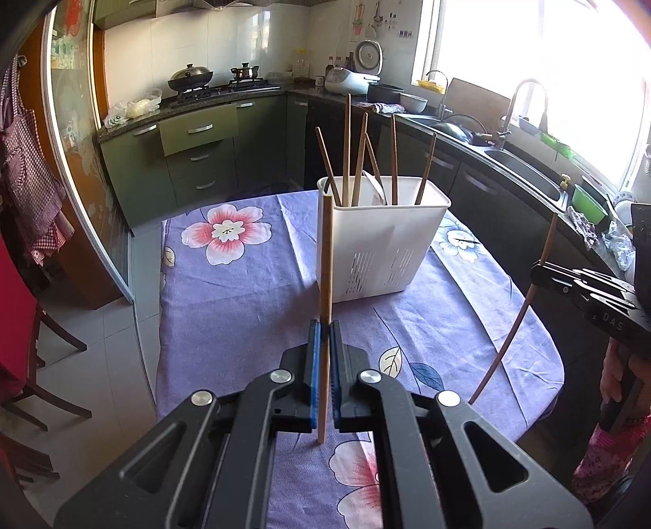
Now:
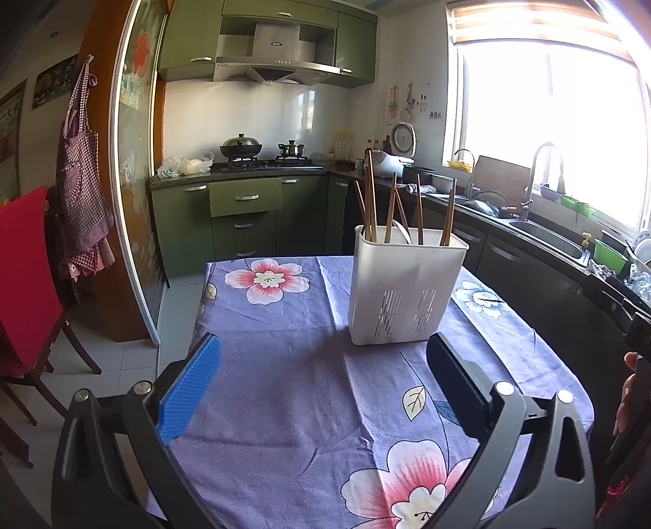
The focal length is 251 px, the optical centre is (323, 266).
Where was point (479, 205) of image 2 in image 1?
[452, 129]
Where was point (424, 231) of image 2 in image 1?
[398, 179]
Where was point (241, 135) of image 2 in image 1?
[189, 66]
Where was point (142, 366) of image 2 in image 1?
[123, 328]
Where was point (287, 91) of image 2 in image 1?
[240, 13]
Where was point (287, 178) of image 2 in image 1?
[242, 103]
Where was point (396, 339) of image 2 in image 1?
[369, 294]
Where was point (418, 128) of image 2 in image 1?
[385, 45]
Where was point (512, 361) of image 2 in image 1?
[488, 315]
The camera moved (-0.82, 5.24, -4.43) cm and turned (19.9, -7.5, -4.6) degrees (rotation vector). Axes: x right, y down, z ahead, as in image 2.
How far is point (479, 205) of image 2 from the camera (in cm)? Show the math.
Match in image 1: (452, 129)
Lens distortion: too large to triangulate
Estimated depth: about 99.6 cm
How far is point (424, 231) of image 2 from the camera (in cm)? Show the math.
Match in image 1: (398, 179)
Lens distortion: too large to triangulate
Estimated depth: about 32.8 cm
